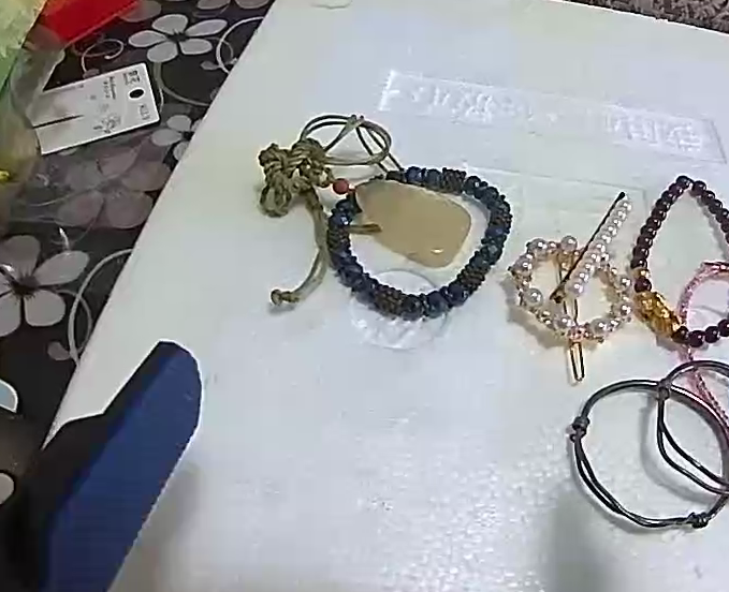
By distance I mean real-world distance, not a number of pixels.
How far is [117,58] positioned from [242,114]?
0.24m

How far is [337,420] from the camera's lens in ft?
0.58

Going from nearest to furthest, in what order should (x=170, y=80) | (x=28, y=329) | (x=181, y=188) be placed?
(x=181, y=188) → (x=28, y=329) → (x=170, y=80)

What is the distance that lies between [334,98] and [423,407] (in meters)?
0.14

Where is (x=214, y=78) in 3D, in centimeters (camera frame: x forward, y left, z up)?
(42.0, 10.4, 14.2)

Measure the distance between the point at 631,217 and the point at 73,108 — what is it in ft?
1.15

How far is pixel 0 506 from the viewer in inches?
2.90

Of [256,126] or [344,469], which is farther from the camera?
[256,126]

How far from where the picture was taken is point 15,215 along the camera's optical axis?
0.34m

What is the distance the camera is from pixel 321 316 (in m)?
0.20

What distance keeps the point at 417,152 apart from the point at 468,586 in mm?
155

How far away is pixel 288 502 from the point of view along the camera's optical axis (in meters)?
0.16

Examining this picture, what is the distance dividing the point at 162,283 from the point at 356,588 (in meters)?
0.11

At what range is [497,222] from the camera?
0.700ft

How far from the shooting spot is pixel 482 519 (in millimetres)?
161

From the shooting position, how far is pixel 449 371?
18.7cm

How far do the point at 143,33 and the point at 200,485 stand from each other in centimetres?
39.5

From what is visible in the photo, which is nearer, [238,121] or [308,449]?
[308,449]

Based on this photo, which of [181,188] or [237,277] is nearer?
[237,277]

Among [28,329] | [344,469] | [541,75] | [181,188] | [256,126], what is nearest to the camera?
[344,469]

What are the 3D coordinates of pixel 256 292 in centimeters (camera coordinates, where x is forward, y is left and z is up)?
(20.3, 3.3, 0.1)

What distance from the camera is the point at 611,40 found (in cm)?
29.5

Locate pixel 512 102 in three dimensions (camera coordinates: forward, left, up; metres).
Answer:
(0.262, -0.061, 0.080)
